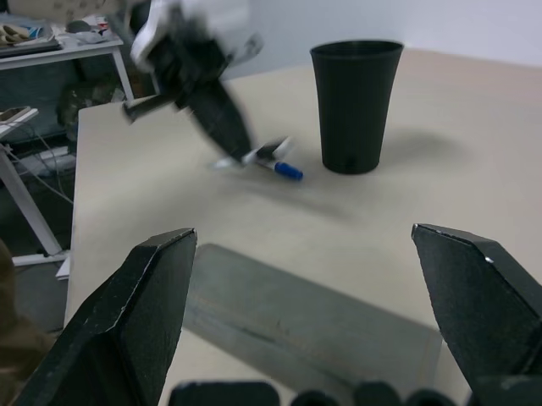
How far from the camera would you say the spot at pixel (186, 105) is?
Around 10.7 inches.
Quick one: depth of the spot at pixel (498, 325)?
Around 2.6 inches.
For this image, is the camera closer to the spot at pixel (169, 332) or not, when compared with the spot at pixel (90, 192)?
Yes.
Looking at this photo, what's the depth of the spot at pixel (391, 315)?
Around 7.4 inches.
Estimate the distance between the camera and the spot at pixel (37, 19).
Around 9.4 inches.
Camera-to-spot at pixel (257, 238) range?
Around 10.2 inches.
